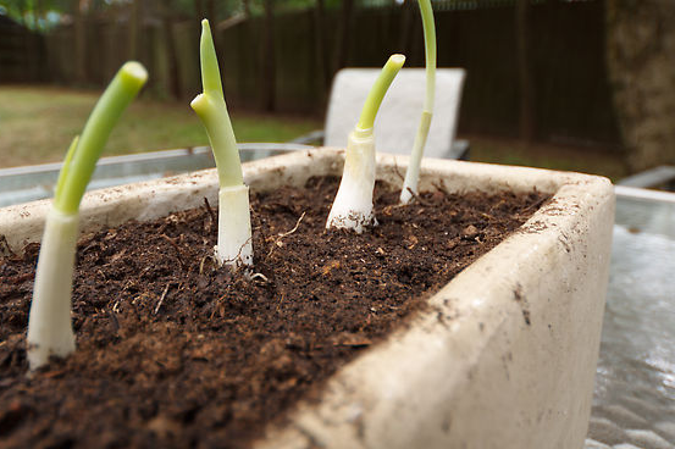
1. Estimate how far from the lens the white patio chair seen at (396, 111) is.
Its depth is about 199 centimetres.
